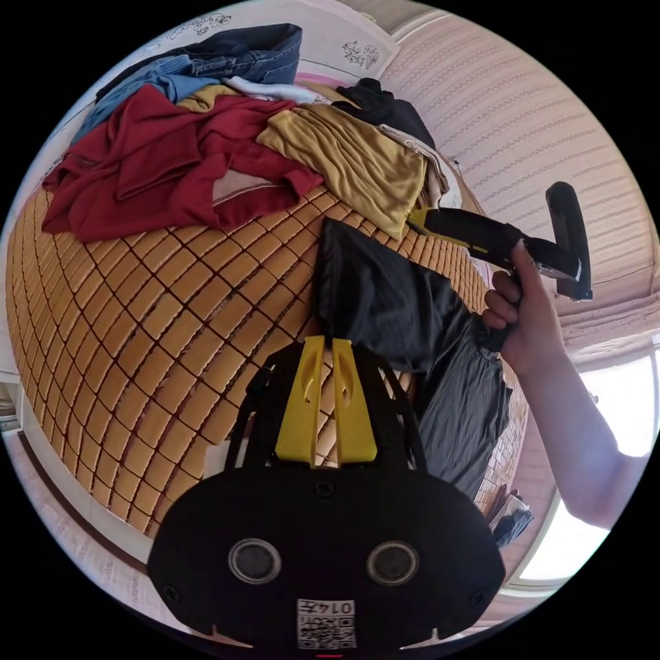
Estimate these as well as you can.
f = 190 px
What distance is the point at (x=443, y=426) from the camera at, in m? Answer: 0.293 m or so.
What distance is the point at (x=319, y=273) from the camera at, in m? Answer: 0.214 m or so.
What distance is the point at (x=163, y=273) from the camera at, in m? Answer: 0.133 m or so.
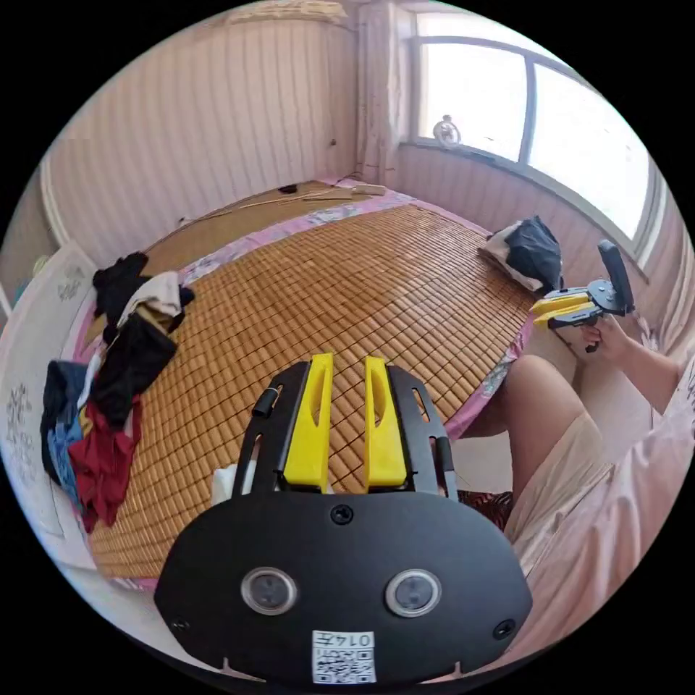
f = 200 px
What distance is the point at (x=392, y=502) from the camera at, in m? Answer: 0.048 m or so.
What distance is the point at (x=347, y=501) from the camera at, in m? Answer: 0.049 m or so.
